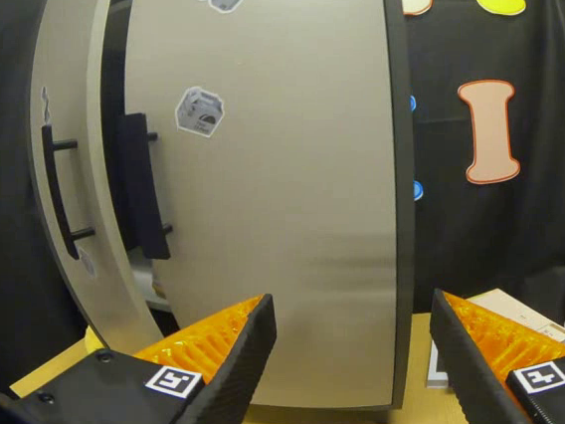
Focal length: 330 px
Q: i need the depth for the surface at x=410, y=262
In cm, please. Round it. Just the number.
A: 27
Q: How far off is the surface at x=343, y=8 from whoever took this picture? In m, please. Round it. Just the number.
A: 0.21
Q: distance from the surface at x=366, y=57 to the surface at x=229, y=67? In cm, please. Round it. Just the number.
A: 12
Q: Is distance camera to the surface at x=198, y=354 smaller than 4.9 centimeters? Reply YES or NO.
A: NO
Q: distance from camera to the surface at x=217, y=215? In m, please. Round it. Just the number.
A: 0.29
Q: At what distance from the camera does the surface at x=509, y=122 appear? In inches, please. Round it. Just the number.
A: 25
